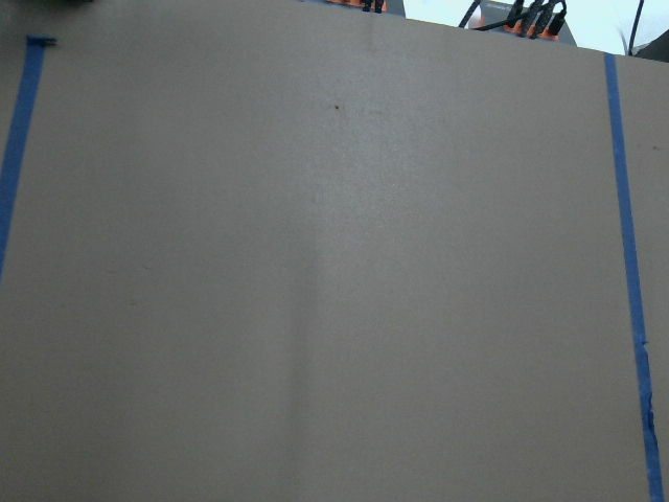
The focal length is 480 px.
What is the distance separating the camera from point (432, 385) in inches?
11.57

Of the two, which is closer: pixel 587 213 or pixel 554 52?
pixel 587 213

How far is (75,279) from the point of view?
26.9 cm

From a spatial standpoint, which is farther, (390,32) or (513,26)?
(513,26)

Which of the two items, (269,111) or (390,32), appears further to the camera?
(390,32)

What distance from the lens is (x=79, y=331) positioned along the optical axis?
26.4cm

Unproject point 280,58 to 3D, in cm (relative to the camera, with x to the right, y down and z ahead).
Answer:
(-3.7, -12.8, 32.5)

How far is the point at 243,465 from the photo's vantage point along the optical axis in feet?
0.864

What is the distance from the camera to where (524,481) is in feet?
0.954

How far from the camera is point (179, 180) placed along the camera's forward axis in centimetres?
29.3

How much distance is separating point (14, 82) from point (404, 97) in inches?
9.63

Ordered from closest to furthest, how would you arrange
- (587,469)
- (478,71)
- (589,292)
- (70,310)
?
(70,310) < (587,469) < (589,292) < (478,71)

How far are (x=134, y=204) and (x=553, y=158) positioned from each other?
28.6 cm

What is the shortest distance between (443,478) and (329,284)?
131mm

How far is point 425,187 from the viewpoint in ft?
1.063

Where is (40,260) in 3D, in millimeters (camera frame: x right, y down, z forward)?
(-164, 7, 268)

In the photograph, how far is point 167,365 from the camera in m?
0.268

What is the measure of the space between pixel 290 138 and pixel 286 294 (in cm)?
10.2

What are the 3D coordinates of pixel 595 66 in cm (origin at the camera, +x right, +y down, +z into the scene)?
(20.2, -14.2, 37.6)

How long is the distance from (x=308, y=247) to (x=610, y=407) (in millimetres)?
221

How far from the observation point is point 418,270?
0.309m

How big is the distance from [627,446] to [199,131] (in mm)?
338

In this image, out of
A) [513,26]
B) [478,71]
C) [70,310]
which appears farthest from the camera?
[513,26]
